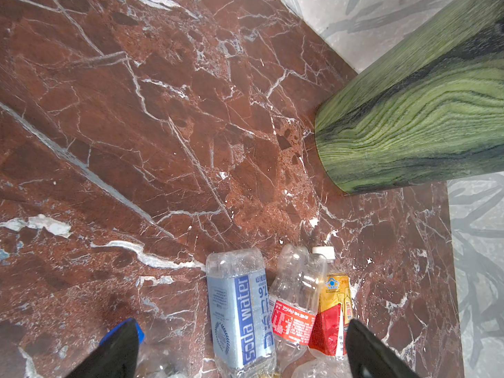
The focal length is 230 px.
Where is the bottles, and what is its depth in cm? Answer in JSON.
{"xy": [239, 319], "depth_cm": 22.3}
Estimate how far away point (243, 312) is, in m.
0.226
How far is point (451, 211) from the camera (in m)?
0.728
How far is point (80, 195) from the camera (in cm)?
22.1
